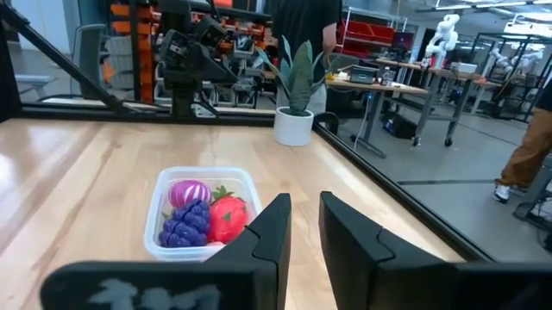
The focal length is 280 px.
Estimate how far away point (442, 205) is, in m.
2.344
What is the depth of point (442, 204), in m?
2.360
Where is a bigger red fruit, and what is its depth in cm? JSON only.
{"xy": [228, 210], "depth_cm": 32.3}
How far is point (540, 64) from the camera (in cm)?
517.9
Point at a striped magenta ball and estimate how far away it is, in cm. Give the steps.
Pixel: (188, 189)
Opposite edges: (169, 196), (209, 189)
Apparent span = sqrt((209 - 169)^2 + (196 - 189)^2) = 41 px
Physical span ≈ 5.0 cm
Depth = focal length * physical span / apparent span = 280 * 5.0 / 41 = 34.1 cm
